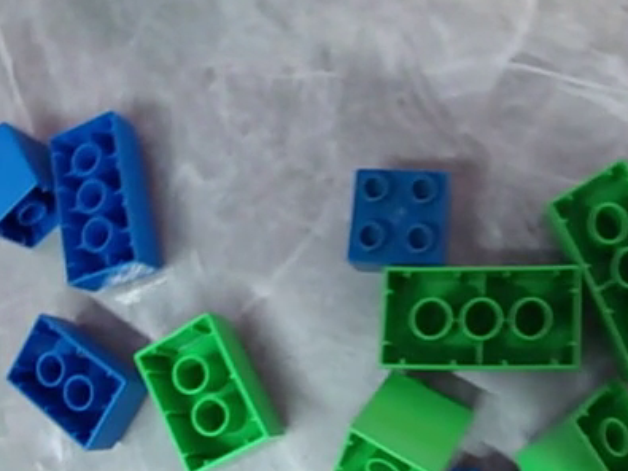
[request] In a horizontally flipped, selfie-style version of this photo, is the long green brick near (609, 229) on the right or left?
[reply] left
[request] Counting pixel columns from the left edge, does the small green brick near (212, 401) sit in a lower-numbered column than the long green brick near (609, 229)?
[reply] yes
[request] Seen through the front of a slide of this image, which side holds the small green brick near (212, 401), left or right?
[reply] left
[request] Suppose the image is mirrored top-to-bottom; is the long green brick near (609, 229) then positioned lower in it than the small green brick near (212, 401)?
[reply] yes
